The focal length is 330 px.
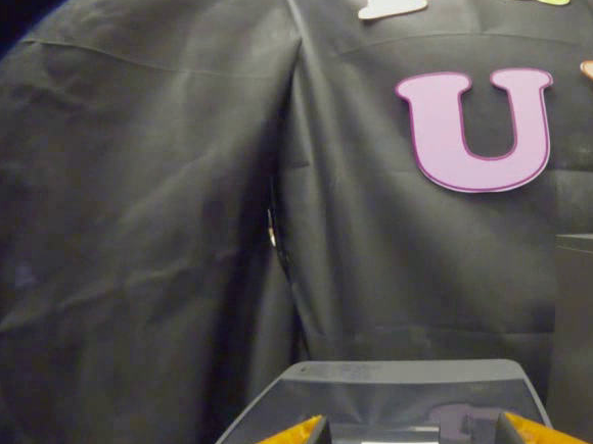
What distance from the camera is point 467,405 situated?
0.978 feet

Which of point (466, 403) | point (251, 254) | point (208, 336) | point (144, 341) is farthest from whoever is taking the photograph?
point (251, 254)

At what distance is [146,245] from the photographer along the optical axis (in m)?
0.414

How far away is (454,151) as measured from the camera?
0.566 metres

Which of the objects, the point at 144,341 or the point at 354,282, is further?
the point at 354,282

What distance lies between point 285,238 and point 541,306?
51.4cm

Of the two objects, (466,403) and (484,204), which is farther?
(484,204)

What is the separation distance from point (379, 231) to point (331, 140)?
0.234 m

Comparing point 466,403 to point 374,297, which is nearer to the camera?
point 466,403

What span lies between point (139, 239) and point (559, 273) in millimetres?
523

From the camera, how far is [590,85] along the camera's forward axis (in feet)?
1.432

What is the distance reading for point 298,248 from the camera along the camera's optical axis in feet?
2.128

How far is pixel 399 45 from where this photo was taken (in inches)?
25.01

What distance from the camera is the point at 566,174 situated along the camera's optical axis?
0.463m

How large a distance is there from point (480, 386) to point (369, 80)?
687 millimetres

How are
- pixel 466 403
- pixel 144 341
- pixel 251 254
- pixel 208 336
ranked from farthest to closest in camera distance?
pixel 251 254, pixel 208 336, pixel 144 341, pixel 466 403

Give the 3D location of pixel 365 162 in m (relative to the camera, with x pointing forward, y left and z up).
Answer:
(0.639, -0.126, 0.134)

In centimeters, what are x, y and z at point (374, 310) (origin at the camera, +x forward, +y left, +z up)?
(60.8, -14.6, -19.5)

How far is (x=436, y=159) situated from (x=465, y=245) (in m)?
0.195

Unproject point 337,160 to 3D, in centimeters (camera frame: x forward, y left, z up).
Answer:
(65.6, -7.5, 13.9)

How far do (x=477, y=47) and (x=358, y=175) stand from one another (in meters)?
0.418

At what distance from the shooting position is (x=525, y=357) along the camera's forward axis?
470 millimetres

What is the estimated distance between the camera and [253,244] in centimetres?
60.7
